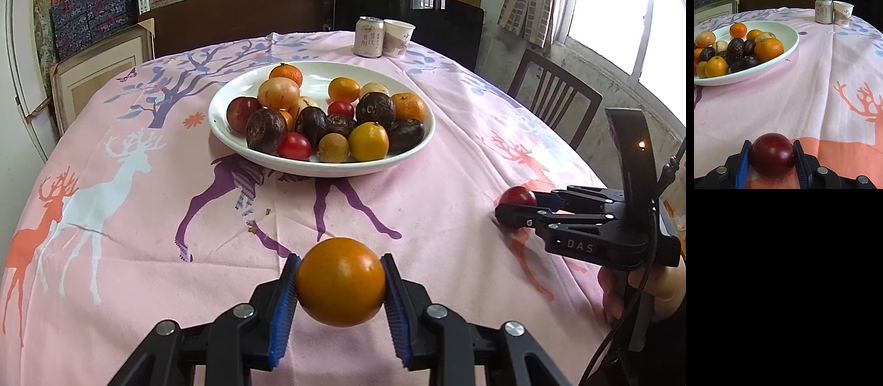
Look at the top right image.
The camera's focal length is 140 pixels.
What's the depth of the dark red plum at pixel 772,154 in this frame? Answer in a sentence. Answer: The dark red plum at pixel 772,154 lies at roughly 10 centimetres from the camera.
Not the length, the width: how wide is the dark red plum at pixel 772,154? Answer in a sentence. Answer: For the dark red plum at pixel 772,154, the width is 3 centimetres.
